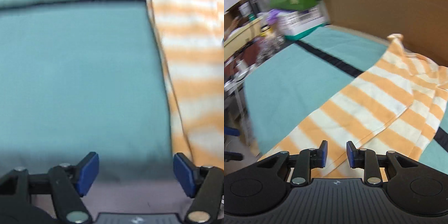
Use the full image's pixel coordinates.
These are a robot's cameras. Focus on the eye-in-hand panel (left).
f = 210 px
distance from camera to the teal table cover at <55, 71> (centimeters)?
It's roughly 25.8 centimeters from the lens.
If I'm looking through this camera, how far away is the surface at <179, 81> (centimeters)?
22.4 centimeters.
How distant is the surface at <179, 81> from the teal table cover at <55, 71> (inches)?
6.1 inches
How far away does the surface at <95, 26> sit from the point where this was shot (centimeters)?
It's about 29.8 centimeters away.
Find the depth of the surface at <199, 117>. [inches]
7.9 inches or so.
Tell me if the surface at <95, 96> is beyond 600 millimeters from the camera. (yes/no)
No.
